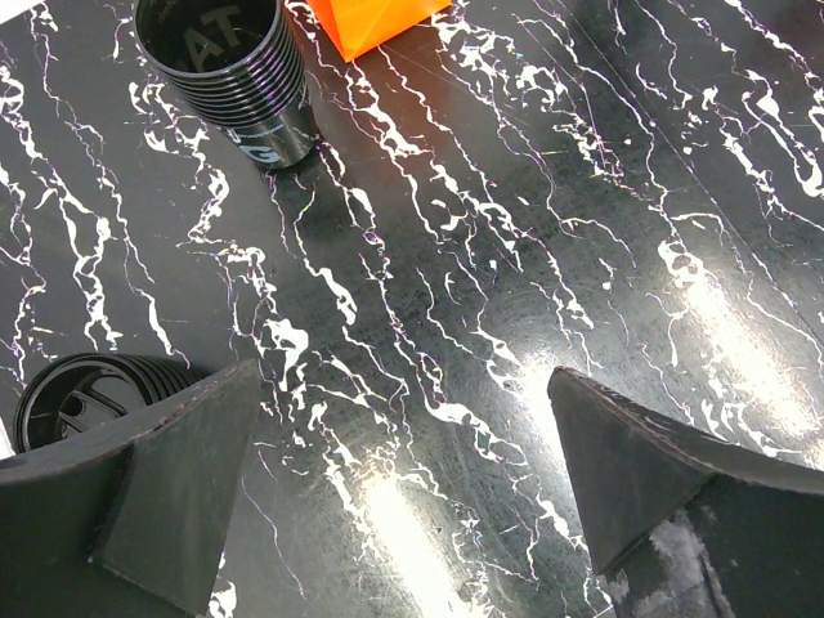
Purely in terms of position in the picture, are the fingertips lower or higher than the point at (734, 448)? Higher.
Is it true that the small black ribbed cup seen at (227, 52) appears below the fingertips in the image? No.
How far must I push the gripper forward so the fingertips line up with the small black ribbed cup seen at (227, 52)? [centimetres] 29.9 cm.
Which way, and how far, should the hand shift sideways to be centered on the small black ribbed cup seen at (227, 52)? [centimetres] 13.7 cm to the left.
